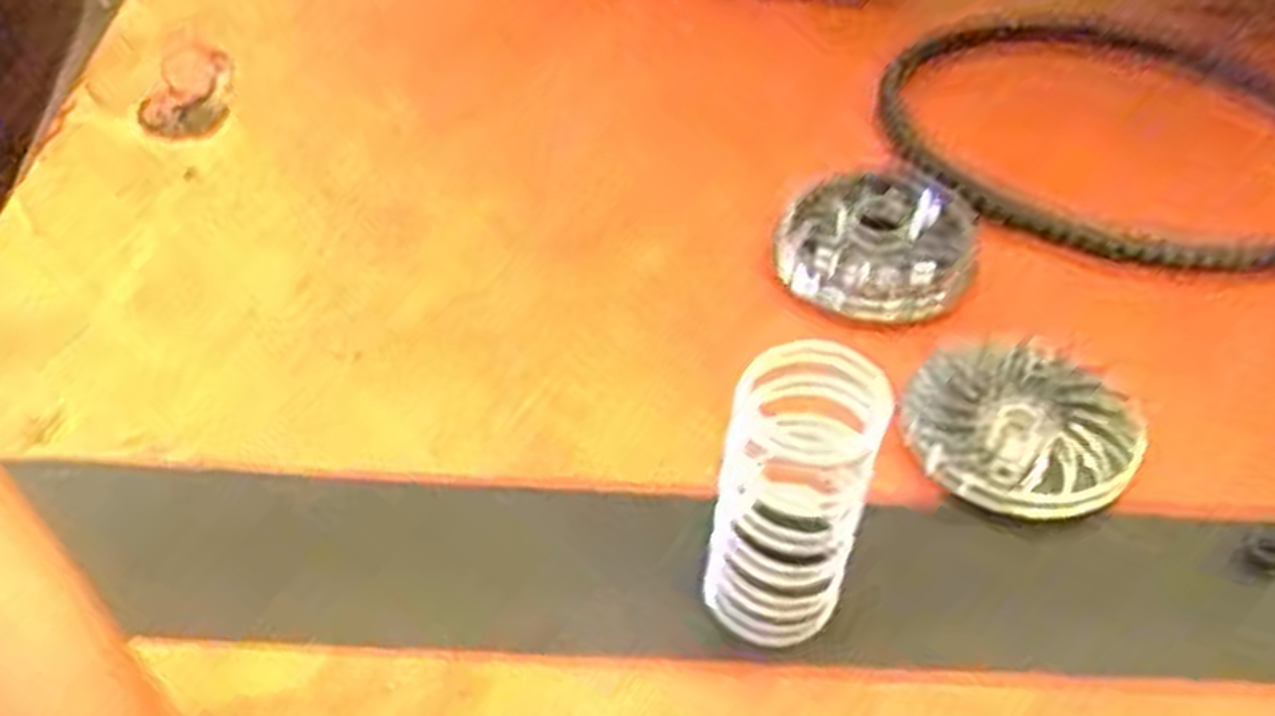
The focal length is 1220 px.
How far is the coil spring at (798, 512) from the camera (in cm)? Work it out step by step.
Edge pixels: (833, 342), (746, 643)
Physical span ≈ 12.8 cm
Span in pixels = √((833 − 746)² + (643 − 342)²) = 313 px
Distance from the camera = focal length × physical span / span in pixels = 1220 × 12.8 / 313 = 49.9 cm
